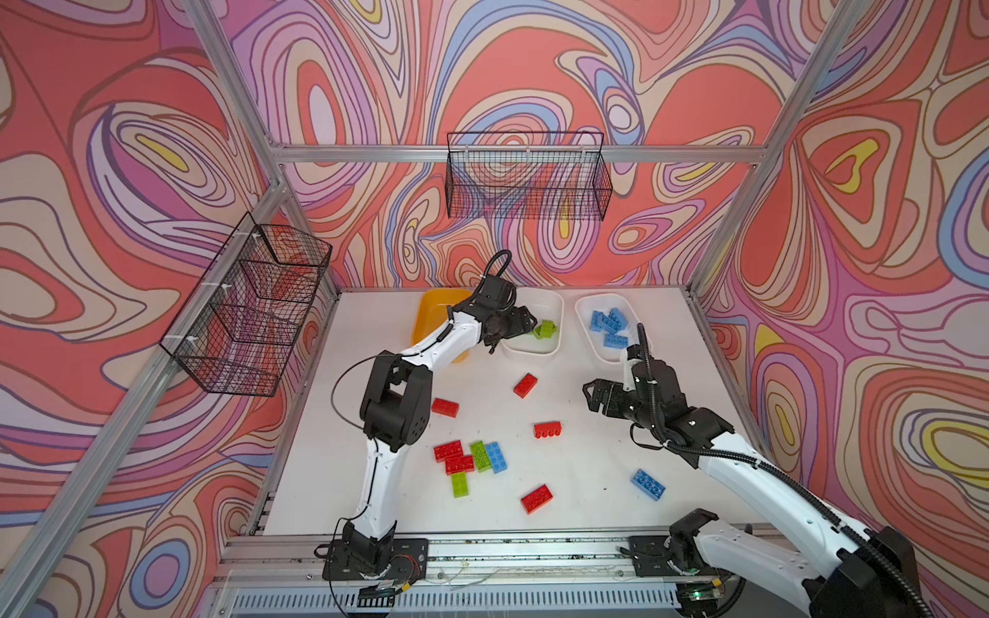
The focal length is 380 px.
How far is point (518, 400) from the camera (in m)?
0.988
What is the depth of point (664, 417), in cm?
60.8
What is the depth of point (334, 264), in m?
1.212
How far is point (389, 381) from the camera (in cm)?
62.0
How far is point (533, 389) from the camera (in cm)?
100.3
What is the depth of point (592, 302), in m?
1.131
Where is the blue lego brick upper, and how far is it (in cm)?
(598, 321), 111.4 cm
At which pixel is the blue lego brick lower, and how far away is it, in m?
(613, 324), 1.116 m
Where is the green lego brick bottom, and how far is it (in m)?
(459, 481), 0.833 m
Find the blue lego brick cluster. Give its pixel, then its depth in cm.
(495, 451), 87.5 cm
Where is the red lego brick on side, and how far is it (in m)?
(541, 430), 0.900 m
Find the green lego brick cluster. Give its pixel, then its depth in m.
(482, 459), 0.862 m
